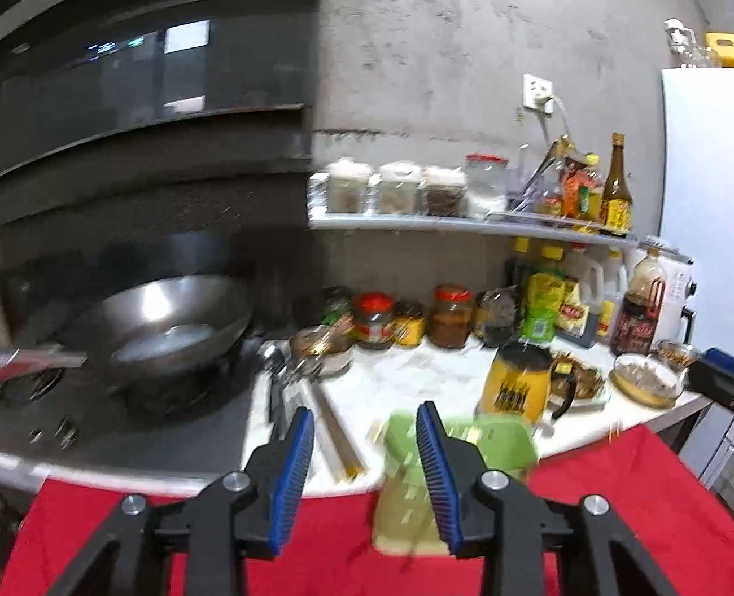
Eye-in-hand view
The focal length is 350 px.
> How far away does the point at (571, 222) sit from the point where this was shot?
0.658 meters.
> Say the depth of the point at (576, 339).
0.774 meters.
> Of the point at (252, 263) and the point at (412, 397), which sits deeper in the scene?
The point at (252, 263).
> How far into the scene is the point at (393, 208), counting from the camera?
0.626 meters.
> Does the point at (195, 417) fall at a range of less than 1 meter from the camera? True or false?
True.
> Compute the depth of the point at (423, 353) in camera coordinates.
0.739 meters.
